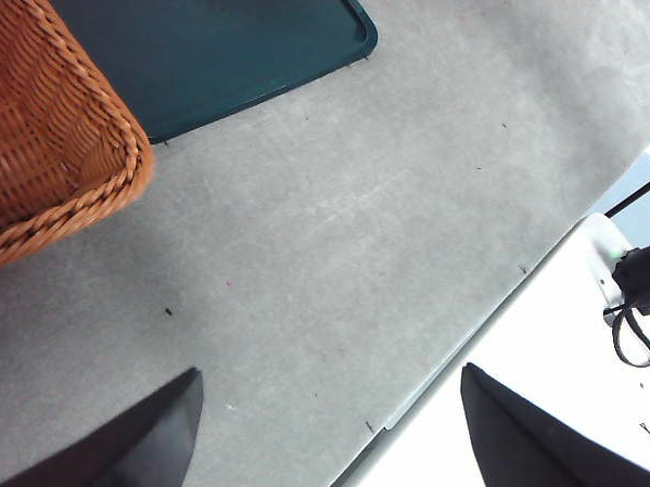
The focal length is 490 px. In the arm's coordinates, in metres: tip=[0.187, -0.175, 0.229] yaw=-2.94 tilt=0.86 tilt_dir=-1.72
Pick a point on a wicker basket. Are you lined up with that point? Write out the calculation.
Wicker basket: pixel (54, 152)
Going straight down, the gripper lands at: (207, 445)
Error right in the image: about -0.114 m
Error up in the image: about 0.165 m
Image right, in the arm's axes = (cos(yaw), sin(yaw)) = (cos(-2.94), sin(-2.94)) = (-0.980, -0.200)
Image up, in the arm's axes = (-sin(yaw), cos(yaw)) = (0.200, -0.980)
Move = error right * image right + error up * image up = -0.114 * (-0.980, -0.200) + 0.165 * (0.200, -0.980) = (0.145, -0.139) m
Goal = tip + move = (0.187, -0.175) + (0.145, -0.139) = (0.332, -0.314) m
Length of the move = sqrt(0.145^2 + (-0.139)^2) = 0.201 m
Lined up (within 0.02 m)? 0.201 >= 0.02, so no
